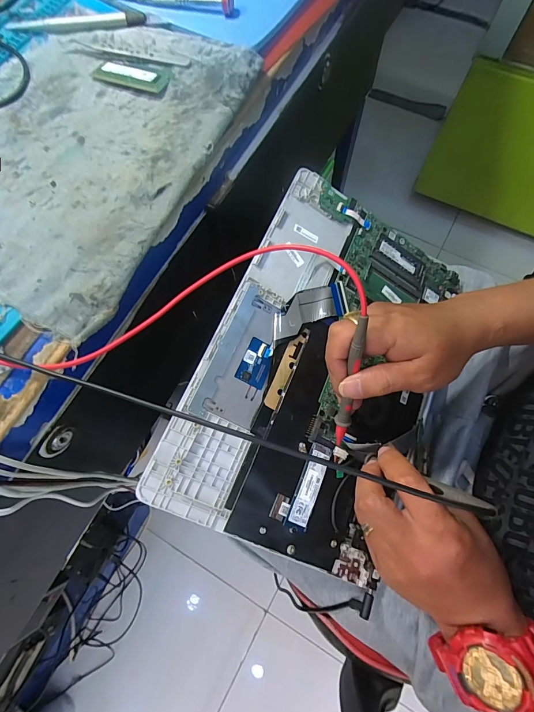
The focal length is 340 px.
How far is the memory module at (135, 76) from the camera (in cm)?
29.1
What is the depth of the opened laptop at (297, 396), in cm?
32.4
